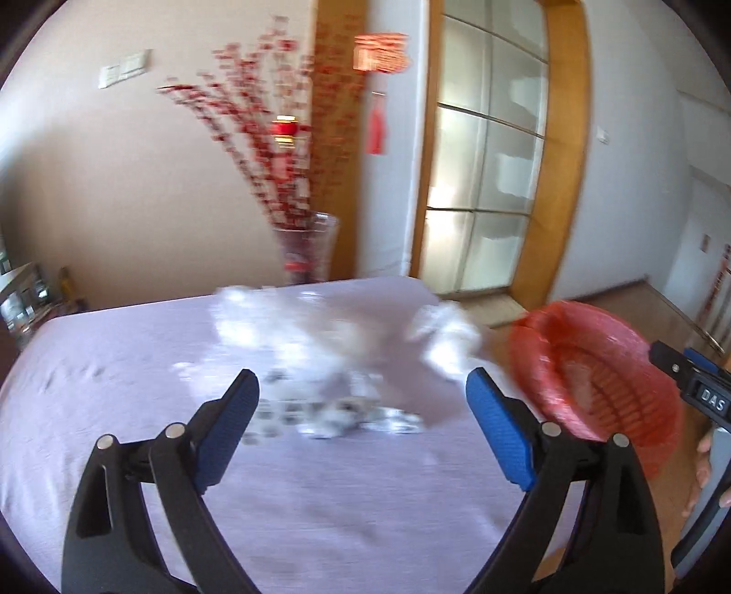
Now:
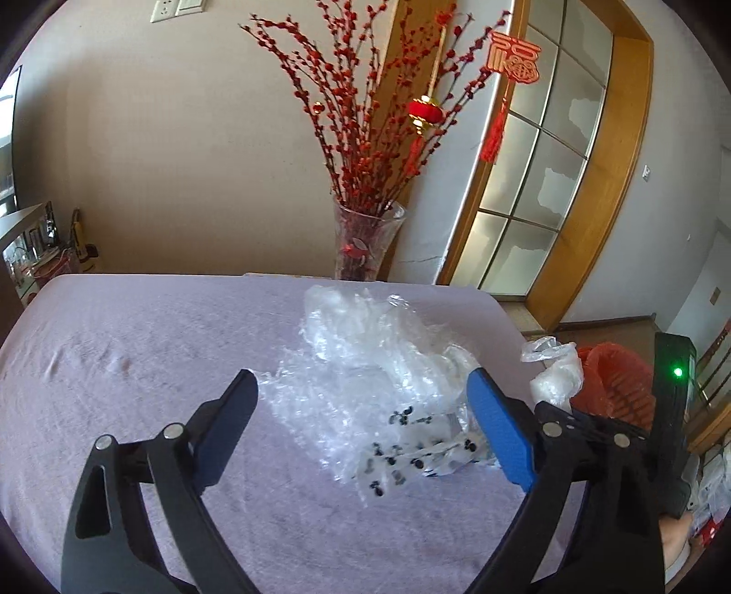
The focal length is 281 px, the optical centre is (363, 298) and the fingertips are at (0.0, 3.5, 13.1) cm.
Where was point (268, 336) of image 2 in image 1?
[203, 339]
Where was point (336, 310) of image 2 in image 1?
[238, 305]
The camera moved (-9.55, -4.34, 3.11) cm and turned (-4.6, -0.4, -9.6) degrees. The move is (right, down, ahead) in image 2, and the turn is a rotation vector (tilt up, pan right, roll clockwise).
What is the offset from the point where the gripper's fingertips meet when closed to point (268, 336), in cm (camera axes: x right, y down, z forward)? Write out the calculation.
In image 1: (203, 339)
Lens distortion: too large to triangulate
Estimated depth ≈ 24.6 cm
Right of the camera ≈ -8.7 cm
Down from the camera ≈ 3.5 cm
From the fingertips = (right, down, depth) − fingertips = (-8.7, 3.5, 24.6) − (0.0, 3.5, 13.1) = (-8.7, 0.0, 11.5) cm
Is that point where the fingertips would close? no
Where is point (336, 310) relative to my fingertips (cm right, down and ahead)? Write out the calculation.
In image 1: (238, 305)
Lens distortion: too large to triangulate
Estimated depth ≈ 20.9 cm
Right of the camera = (x − centre x) × depth / focal length = (336 − 363) × 20.9 / 281 = -2.0 cm
Down from the camera = (y − centre y) × depth / focal length = (310 − 298) × 20.9 / 281 = 0.9 cm
From the fingertips = (right, down, depth) − fingertips = (-2.0, 0.9, 20.9) − (0.0, 3.5, 13.1) = (-2.0, -2.6, 7.8) cm
Is that point where the fingertips would close? no
